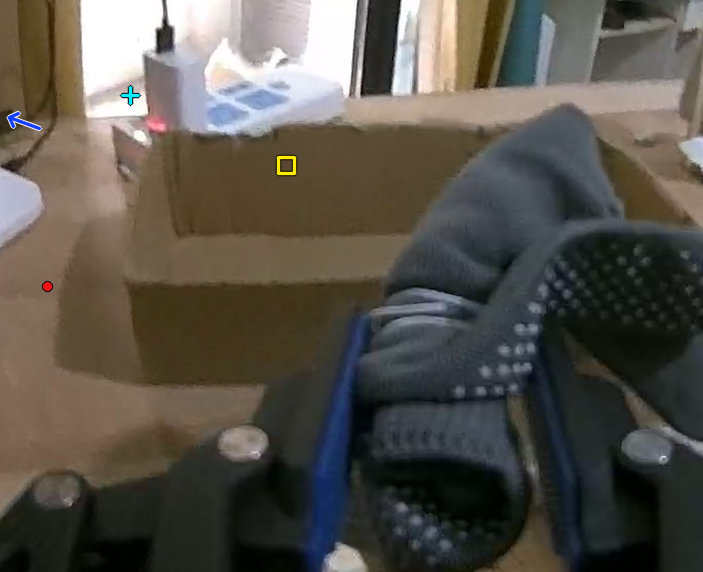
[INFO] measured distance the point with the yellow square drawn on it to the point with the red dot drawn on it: 152mm
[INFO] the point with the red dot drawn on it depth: 321mm
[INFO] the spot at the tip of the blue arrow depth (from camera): 433mm
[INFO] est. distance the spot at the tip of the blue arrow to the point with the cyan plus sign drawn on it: 2126mm
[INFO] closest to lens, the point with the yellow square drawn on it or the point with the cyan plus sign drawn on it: the point with the yellow square drawn on it
